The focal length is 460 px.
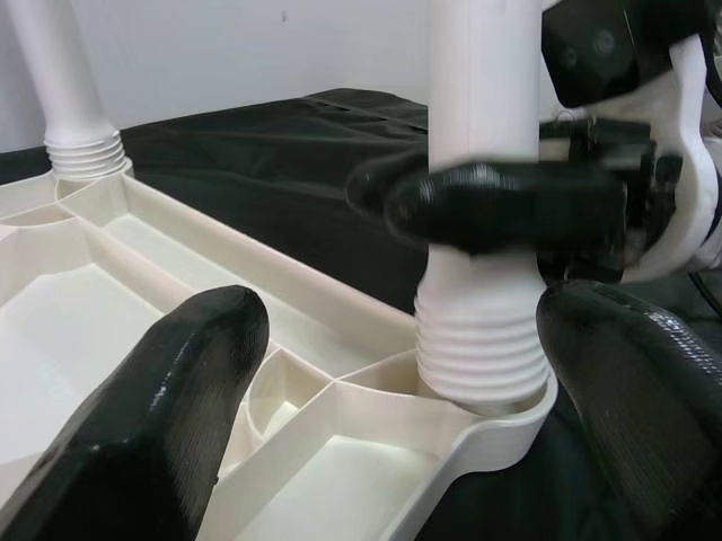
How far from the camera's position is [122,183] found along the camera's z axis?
0.360m

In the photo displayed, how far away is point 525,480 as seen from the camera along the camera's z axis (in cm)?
19.2

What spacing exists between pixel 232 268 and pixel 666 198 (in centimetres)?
24.0

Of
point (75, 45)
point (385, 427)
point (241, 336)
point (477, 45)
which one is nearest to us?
point (241, 336)

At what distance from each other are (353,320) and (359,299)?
0.040ft

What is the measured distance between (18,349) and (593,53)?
1.000 feet

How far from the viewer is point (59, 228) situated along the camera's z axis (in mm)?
313

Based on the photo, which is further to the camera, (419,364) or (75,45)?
(75,45)

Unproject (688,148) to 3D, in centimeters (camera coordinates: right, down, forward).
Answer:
(10.3, -3.9, 14.6)

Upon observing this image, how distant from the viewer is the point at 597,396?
0.081 m

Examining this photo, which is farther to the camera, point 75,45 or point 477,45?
point 75,45

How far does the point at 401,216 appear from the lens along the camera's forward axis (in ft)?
0.410

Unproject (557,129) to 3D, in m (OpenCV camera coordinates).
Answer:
(0.071, -0.052, 0.169)

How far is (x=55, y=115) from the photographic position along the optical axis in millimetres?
304

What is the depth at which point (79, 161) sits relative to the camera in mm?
319

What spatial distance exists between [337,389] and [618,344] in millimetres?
139

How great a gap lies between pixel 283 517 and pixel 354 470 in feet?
0.106

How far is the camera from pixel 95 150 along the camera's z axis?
322 millimetres

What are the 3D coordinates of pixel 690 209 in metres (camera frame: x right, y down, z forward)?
(0.106, -0.020, 0.149)

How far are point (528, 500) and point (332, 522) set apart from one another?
8.0 cm

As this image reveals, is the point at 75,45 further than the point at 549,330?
Yes

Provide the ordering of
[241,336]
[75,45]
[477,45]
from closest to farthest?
[241,336]
[477,45]
[75,45]

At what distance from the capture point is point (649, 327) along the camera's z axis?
0.072 metres
